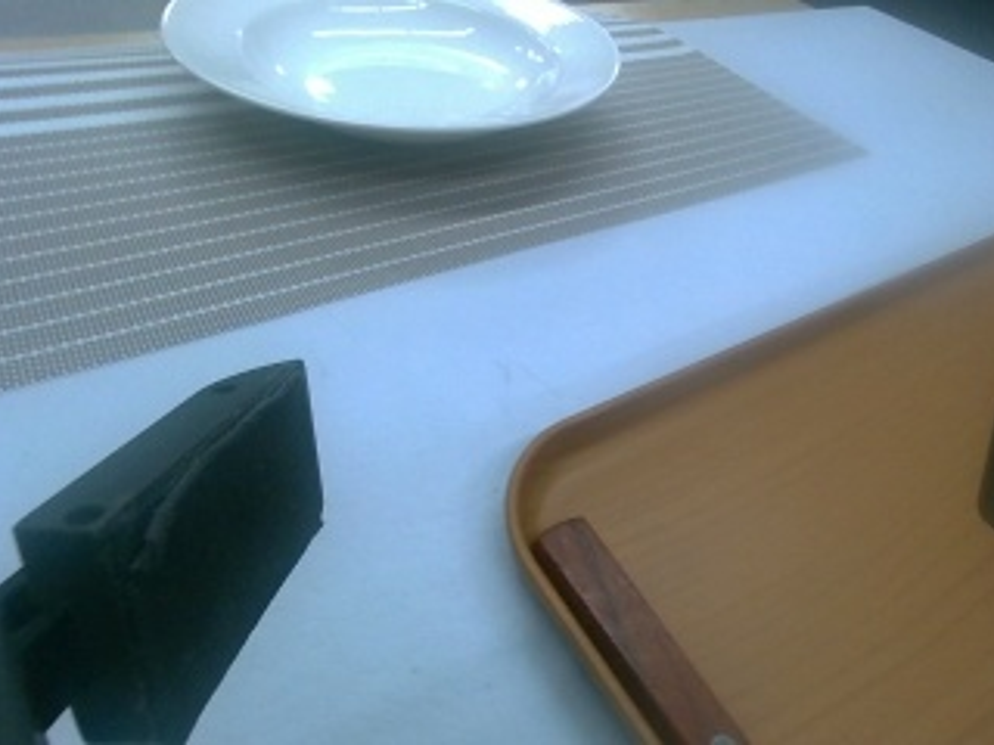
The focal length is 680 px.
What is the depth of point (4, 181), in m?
0.254
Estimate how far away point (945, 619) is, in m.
0.184
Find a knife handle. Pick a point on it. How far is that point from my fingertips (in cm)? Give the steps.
Where the fingertips would meet: pixel (638, 384), depth: about 11.2 cm
Knife handle: pixel (635, 634), depth: about 15.7 cm
Forward = object depth - fingertip depth = 15.7 - 11.2 = 4.5 cm
Right of the fingertips: about 0.3 cm
Down from the fingertips: about 5.9 cm
Total distance = sqrt(forward^2 + right^2 + down^2) = sqrt(4.5^2 + 0.3^2 + 5.9^2) = 7.4 cm
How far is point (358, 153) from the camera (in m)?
0.307
